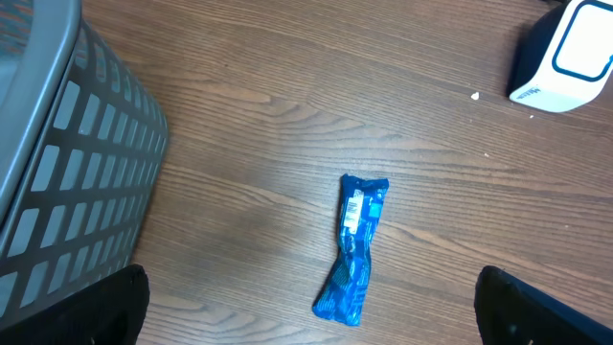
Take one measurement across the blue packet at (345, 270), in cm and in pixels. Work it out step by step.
Real size: about 18.4 cm
Edge pixels: (334, 321), (365, 179)
Size in pixels = sqrt((365 - 334)^2 + (321 - 179)^2) = 145 px
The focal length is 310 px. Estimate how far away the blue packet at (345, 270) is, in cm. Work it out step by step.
Depth = focal length * real size / size in pixels = 310 * 18.4 / 145 = 39.3 cm
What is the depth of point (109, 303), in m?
0.079
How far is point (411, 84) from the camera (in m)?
0.433
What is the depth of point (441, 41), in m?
0.439
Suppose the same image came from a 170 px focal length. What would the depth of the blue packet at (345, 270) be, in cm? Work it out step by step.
Depth = focal length * real size / size in pixels = 170 * 18.4 / 145 = 21.6 cm
